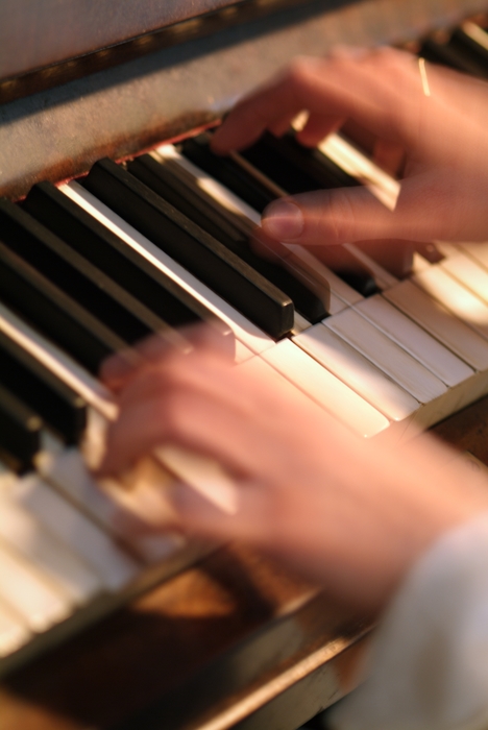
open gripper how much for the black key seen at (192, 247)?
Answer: approximately 0.013 m
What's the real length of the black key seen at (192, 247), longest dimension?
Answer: approximately 0.085 m
